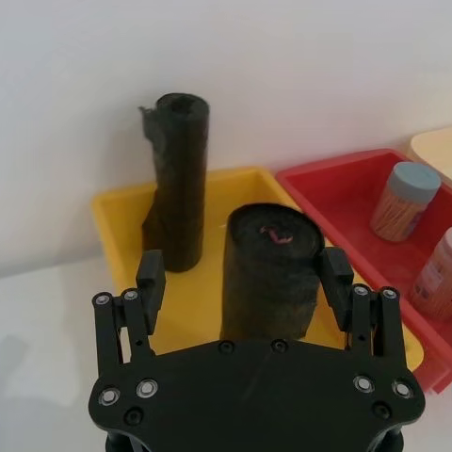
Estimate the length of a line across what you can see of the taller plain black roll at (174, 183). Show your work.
Real size ~ 16.4 cm
Opposite edges: (174, 93), (174, 271)
Apparent size = 271 - 93 = 178 px
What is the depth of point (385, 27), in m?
0.366
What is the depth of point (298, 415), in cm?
9.7
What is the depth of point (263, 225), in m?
0.185
